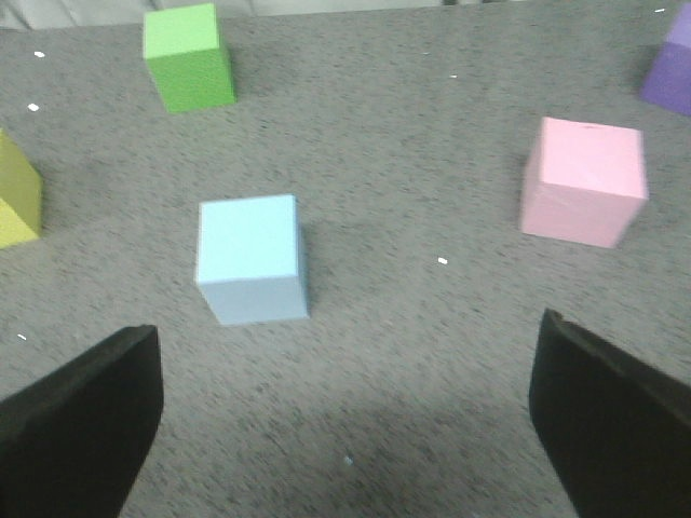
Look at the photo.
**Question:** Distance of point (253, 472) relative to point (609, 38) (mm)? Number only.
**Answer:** 484

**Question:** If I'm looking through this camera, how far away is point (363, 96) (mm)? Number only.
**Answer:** 478

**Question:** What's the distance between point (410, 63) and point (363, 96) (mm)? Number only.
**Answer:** 62

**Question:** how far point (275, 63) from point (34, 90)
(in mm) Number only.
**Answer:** 228

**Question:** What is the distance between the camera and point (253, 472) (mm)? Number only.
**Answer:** 309

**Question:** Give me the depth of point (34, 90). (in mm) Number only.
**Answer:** 502

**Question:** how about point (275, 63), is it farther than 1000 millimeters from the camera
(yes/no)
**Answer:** No.

